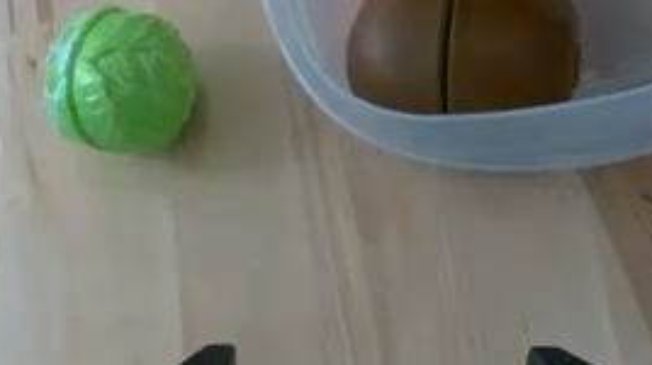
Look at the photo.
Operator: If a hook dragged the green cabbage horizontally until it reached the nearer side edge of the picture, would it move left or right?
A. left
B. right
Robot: A. left
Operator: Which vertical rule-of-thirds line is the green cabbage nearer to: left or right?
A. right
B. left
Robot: B. left
